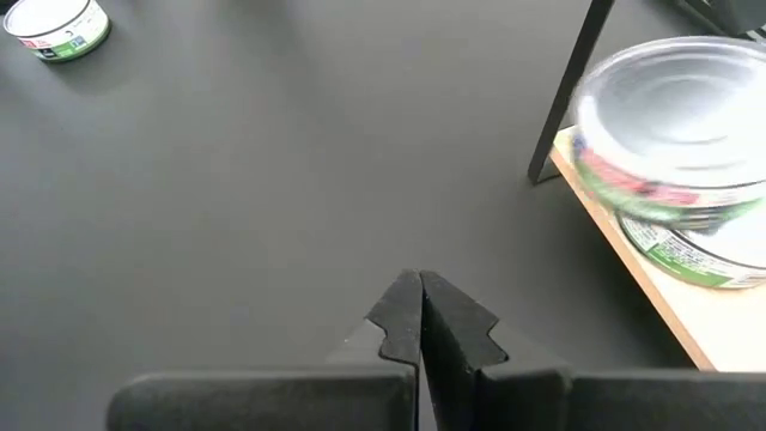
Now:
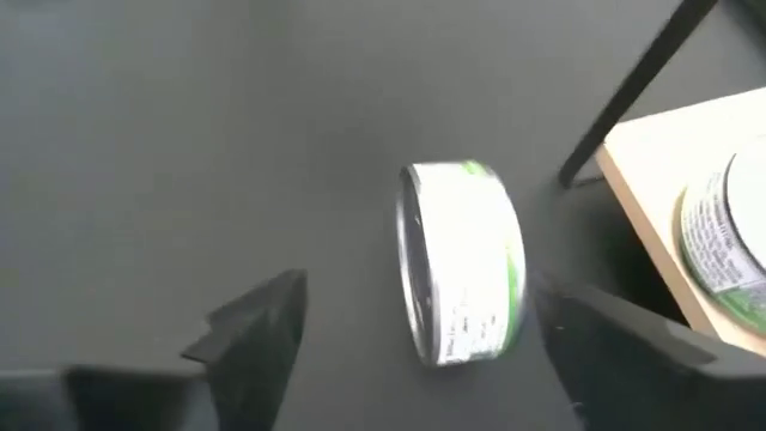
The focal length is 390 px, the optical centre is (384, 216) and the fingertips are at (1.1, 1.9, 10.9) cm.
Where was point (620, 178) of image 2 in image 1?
[571, 172]
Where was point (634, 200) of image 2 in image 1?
[585, 191]
